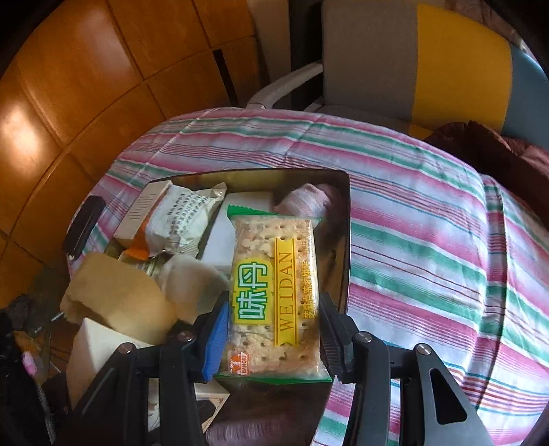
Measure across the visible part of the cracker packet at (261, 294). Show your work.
Actual size ≈ 4.5 cm
Edge pixels: (231, 294), (318, 296)
Apparent size = √((318 − 231)² + (296 − 294)²) = 87 px
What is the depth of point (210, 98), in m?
0.822
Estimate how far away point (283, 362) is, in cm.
9.0
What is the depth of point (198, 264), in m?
0.166
